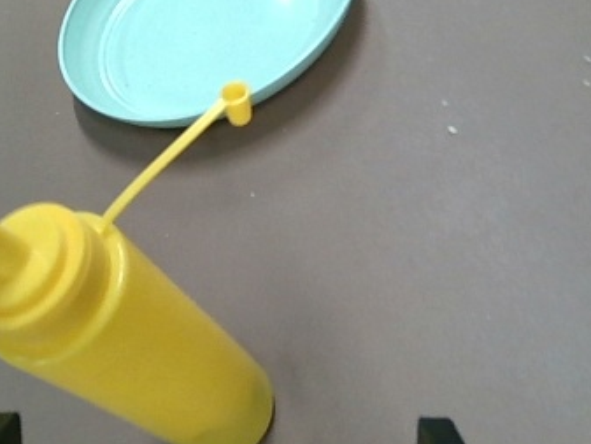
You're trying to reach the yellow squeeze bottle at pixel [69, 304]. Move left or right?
That's left.

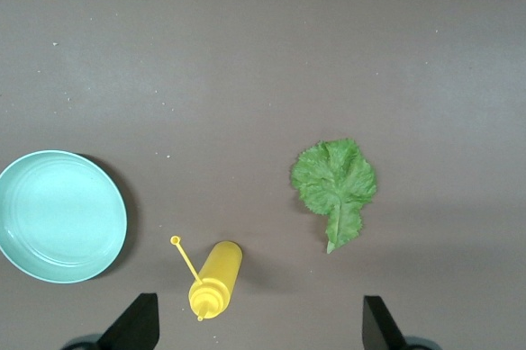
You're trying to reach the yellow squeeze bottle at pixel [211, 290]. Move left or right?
That's left.

